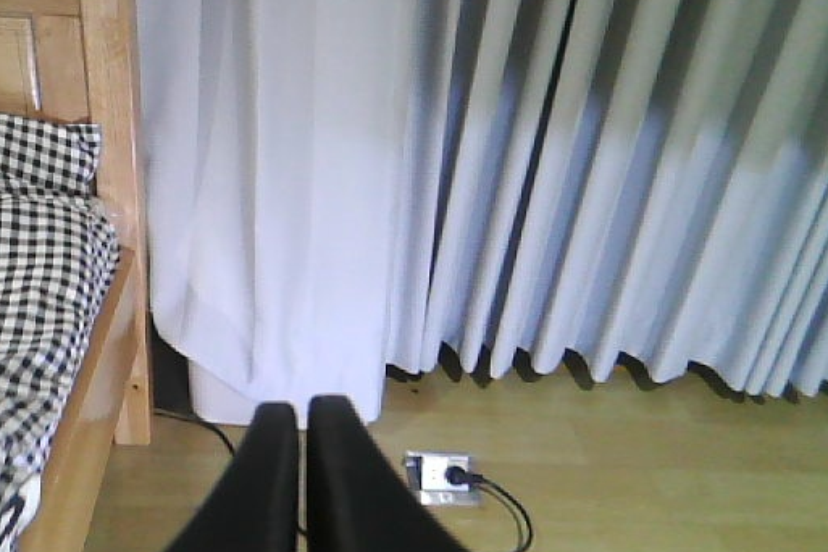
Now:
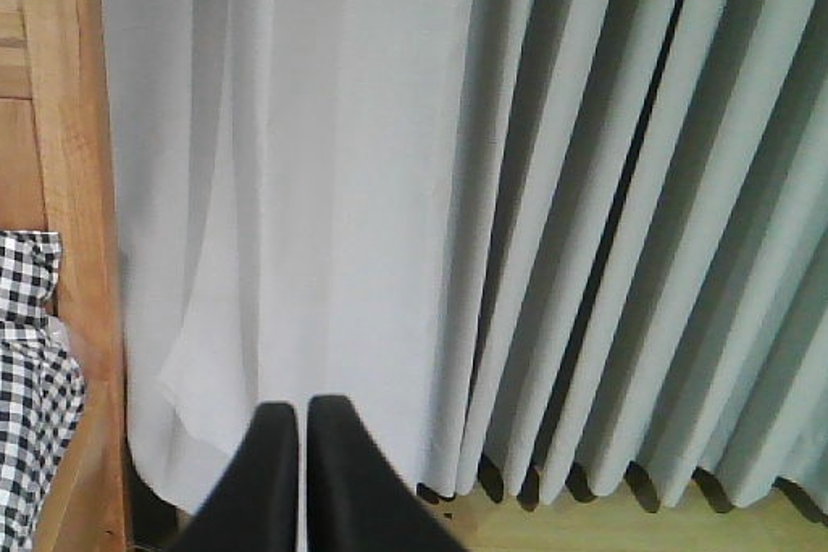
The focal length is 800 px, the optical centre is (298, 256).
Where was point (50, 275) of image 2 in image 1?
[92, 159]
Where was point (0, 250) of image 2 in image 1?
[54, 138]
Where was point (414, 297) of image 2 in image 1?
[379, 187]
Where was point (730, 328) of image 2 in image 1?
[642, 223]
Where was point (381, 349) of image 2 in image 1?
[354, 230]
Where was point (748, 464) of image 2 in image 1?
[664, 344]
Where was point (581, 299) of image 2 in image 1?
[520, 199]
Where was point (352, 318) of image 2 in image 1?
[330, 205]
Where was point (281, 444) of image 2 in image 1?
on the gripper
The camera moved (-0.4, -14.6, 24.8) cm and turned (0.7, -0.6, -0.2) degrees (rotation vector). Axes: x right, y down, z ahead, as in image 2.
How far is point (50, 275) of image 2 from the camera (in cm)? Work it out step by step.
Same point in image 1: (92, 159)
Lens distortion: small
Corrected for the turn = (92, 159) rotated by (-0.7, 0.6, 0.2) degrees = (102, 168)
Parallax in y = 168 − 275 = -107 px
Pixels from centre = 168 − 256 = -88 px
Depth = (focal length × move down − pixels from centre × move ahead) ÷ parallax = (800 × (-14.6) − (-88) × 24.8) ÷ (-107) = (-11680 − (-2182.4)) ÷ (-107) = -9497.6 ÷ (-107) = 88.8 cm
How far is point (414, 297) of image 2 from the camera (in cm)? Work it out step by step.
Same point in image 1: (379, 187)
Lens distortion: small
Corrected for the turn = (379, 187) rotated by (-0.7, 0.6, 0.2) degrees = (388, 197)
Parallax in y = 197 − 297 = -100 px
Pixels from centre = 197 − 256 = -59 px
Depth = (focal length × move down − pixels from centre × move ahead) ÷ parallax = (800 × (-14.6) − (-59) × 24.8) ÷ (-100) = (-11680 − (-1463.2)) ÷ (-100) = -10216.8 ÷ (-100) = 102.2 cm
